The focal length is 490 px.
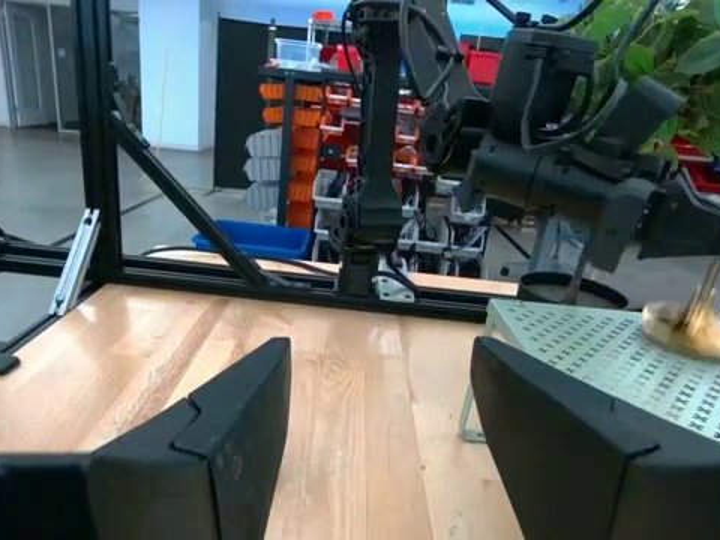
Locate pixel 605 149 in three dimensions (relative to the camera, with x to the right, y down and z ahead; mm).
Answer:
(177, -87, 360)

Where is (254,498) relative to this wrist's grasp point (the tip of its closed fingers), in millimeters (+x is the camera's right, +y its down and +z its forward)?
(-21, 17, -34)

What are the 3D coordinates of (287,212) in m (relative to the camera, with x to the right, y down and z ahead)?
(-0.428, -0.335, 2.799)

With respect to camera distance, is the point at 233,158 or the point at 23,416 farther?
the point at 233,158

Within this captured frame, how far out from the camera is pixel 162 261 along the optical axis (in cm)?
72.7

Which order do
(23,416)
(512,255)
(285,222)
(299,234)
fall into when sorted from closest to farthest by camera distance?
(23,416), (299,234), (285,222), (512,255)

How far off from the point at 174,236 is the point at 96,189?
2919 mm

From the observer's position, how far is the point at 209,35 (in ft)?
15.089

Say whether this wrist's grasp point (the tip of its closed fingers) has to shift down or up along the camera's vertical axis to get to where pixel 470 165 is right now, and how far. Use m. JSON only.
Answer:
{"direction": "up", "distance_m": 0.105}

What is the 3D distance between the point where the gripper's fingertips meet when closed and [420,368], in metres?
0.467

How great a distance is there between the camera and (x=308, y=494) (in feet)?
1.194

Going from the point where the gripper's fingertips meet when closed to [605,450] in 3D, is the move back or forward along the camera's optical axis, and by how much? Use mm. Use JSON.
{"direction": "back", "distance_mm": 47}

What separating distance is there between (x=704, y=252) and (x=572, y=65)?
6.27 inches

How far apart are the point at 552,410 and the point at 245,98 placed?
4395mm

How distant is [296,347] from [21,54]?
6118mm

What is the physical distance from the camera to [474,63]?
2123 mm

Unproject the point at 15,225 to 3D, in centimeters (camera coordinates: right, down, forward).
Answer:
(-223.6, -28.7, 299.4)

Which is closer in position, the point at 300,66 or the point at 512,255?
the point at 300,66

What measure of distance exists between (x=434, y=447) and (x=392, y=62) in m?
0.439

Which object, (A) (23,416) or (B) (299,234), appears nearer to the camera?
(A) (23,416)

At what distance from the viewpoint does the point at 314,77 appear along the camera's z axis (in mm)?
2506

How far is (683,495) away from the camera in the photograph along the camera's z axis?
2.02 inches

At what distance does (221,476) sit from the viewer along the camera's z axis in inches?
2.38

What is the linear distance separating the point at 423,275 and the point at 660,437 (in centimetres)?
78.5

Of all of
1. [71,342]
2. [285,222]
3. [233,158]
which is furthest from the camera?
[233,158]

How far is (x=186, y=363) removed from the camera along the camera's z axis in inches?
20.02

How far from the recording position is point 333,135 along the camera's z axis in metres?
2.340
